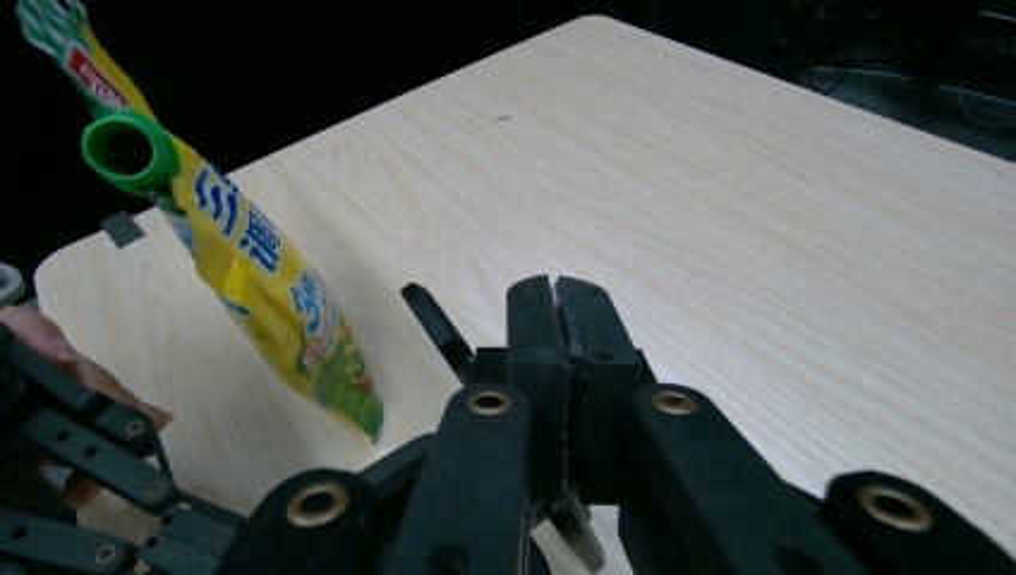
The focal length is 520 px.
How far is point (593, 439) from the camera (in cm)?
7.9
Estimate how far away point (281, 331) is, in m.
0.205
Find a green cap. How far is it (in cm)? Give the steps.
Position in the image: (128, 149)
Edges: (106, 177), (159, 124)
Apparent size = sqrt((159 - 106)**2 + (177 - 124)**2) = 75 px
True size ~ 1.9 cm
Distance from the camera = focal length * true size / apparent size = 520 * 1.9 / 75 = 13.2 cm
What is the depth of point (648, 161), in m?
0.410
